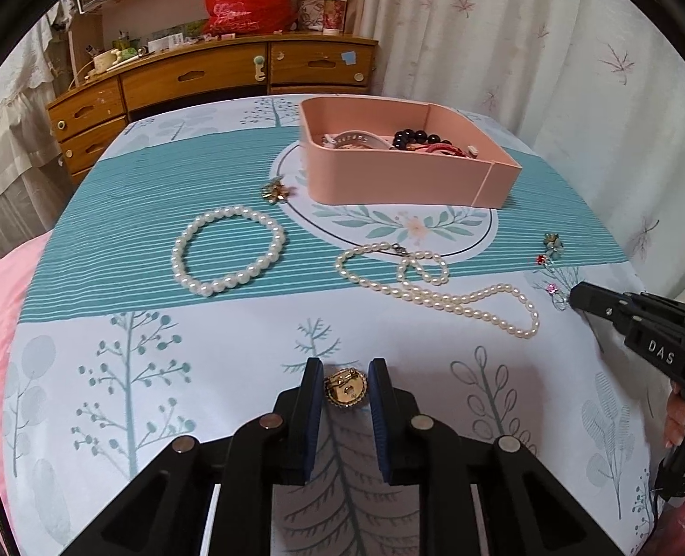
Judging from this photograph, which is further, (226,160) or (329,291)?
(226,160)

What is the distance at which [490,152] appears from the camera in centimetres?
23.1

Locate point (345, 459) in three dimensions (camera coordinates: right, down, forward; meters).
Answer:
(0.001, 0.078, 0.106)

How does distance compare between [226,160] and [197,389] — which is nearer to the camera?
[197,389]

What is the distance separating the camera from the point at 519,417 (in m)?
0.121

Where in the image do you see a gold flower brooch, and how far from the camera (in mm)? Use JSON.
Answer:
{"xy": [276, 192], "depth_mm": 199}

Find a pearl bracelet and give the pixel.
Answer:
(228, 250)

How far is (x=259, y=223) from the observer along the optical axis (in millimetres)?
187

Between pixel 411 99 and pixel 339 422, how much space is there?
750 millimetres

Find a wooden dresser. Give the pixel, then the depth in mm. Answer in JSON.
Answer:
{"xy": [212, 82], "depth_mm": 679}

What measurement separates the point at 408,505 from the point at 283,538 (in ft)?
0.185

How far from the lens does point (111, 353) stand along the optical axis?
0.118 metres

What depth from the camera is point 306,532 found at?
83 mm

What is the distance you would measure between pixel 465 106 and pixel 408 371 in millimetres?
672

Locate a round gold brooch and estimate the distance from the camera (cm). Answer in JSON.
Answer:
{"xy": [345, 390], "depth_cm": 12.0}

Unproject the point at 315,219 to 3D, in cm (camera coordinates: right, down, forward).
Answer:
(-1.9, -4.0, 19.4)

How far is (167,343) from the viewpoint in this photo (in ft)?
0.419

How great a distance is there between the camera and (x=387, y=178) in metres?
0.194

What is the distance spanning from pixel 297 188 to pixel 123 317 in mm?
154

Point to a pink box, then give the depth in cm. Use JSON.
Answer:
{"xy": [402, 165], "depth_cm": 18.7}

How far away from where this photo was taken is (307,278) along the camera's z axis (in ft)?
0.534

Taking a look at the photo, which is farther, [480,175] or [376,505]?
[480,175]

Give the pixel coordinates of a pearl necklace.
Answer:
[438, 304]
